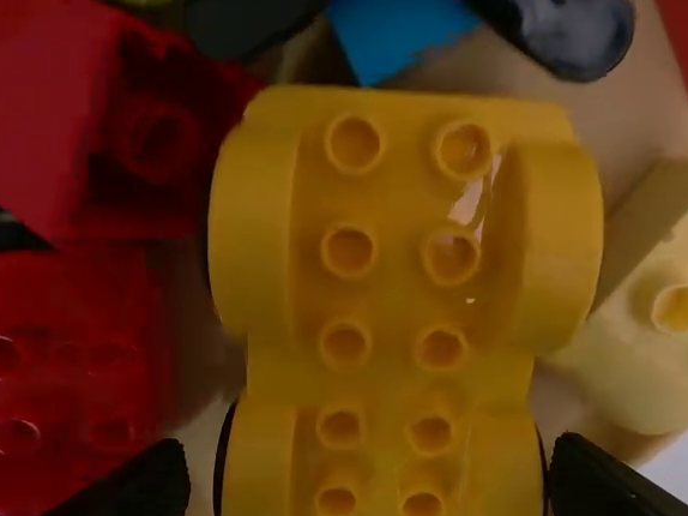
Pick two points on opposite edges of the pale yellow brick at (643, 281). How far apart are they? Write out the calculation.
Real span ≈ 5.0 cm
Edges: (643, 180), (643, 433)
Span in the image = 433 - 180 = 253 px
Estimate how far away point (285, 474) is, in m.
0.080
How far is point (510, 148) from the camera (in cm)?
6.9
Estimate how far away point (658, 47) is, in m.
0.084
